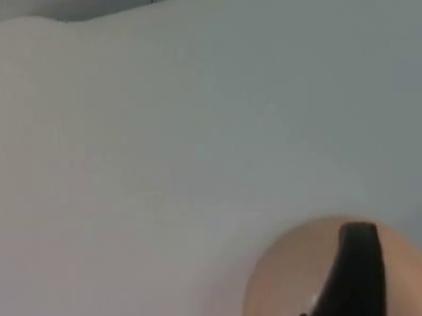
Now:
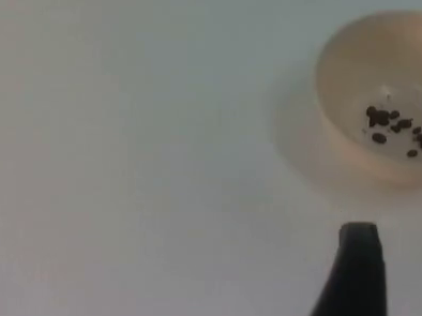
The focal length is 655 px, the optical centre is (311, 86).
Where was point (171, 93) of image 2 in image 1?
[83, 288]
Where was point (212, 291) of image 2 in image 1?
out of view
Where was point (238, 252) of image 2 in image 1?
out of view
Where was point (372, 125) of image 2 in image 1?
out of view
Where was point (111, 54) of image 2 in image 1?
[20, 234]
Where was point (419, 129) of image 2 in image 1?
out of view
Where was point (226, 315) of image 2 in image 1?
out of view
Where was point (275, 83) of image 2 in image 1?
[200, 275]
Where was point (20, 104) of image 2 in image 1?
out of view
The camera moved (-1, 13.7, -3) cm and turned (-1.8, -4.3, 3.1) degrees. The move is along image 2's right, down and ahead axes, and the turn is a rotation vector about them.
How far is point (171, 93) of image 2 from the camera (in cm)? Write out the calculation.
In image 1: (83, 288)
Lens distortion: small
Without the rotation = (83, 288) rotated by (1.8, 4.3, -3.1) degrees = (149, 272)
Shift in y = 272 - 93 = 179 px
Pixels from centre = 272 - 86 = 186 px
Depth = (focal length × move down - pixels from centre × move ahead) / shift = (655 × 13.7 - 186 × (-3)) / 179 = (8973.5 - (-558)) / 179 = 9531.5 / 179 = 53.2 cm
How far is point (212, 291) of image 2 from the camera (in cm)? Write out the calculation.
In image 1: out of view, so can't triangulate
Depth ≈ 43.8 cm
